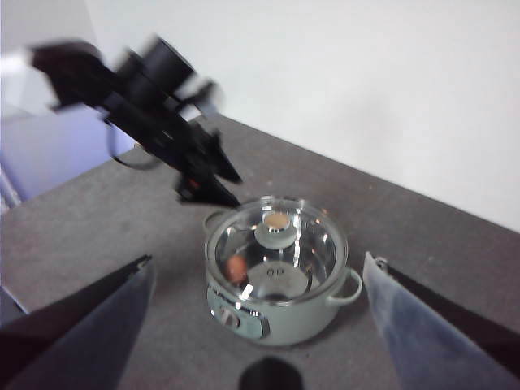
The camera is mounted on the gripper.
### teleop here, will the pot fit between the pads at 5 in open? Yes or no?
no

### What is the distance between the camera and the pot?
approximately 21.1 in

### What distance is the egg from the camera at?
approximately 25.7 in

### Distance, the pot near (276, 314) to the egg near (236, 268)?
approximately 5.6 in

